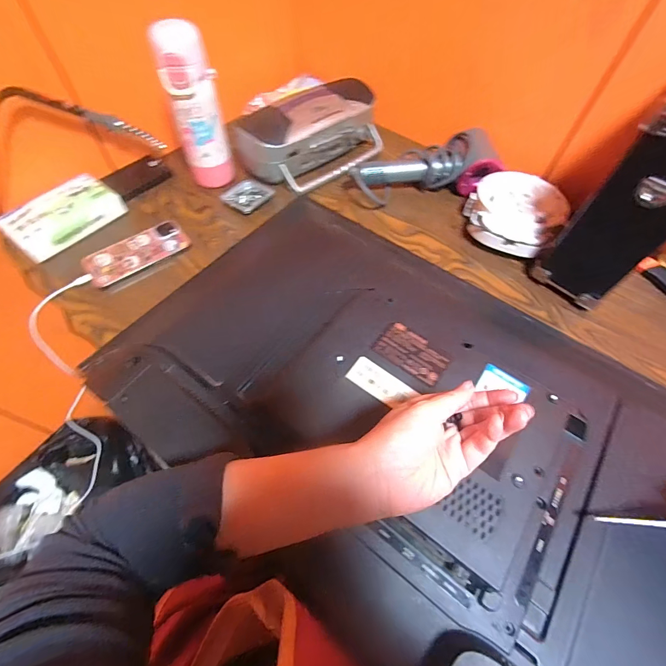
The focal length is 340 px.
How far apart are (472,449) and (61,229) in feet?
1.969

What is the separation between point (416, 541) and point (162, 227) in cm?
54.1

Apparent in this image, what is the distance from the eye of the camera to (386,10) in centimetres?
72.6

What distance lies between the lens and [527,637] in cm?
28.0

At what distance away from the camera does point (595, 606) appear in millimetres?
296

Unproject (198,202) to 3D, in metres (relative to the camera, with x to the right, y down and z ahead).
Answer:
(-0.227, -0.221, 0.580)

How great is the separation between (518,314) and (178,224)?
53.3 cm

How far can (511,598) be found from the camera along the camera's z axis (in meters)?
0.283

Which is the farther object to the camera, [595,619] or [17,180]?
[17,180]

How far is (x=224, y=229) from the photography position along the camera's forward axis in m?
0.554

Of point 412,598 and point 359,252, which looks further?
point 359,252

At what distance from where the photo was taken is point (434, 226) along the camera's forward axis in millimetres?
593

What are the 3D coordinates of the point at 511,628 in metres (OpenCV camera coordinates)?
(0.145, 0.239, 0.276)

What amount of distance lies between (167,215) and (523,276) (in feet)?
1.882

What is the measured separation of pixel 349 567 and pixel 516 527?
0.485 ft

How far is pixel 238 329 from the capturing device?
0.434 meters

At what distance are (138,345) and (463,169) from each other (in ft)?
1.851

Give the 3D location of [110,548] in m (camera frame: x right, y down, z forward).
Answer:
(-0.134, 0.130, 0.207)

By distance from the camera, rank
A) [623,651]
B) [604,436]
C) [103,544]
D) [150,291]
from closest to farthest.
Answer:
[103,544] < [623,651] < [604,436] < [150,291]

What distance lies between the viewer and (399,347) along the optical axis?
377mm

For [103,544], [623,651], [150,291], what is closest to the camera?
[103,544]

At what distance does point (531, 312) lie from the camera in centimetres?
49.2

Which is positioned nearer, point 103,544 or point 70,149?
point 103,544
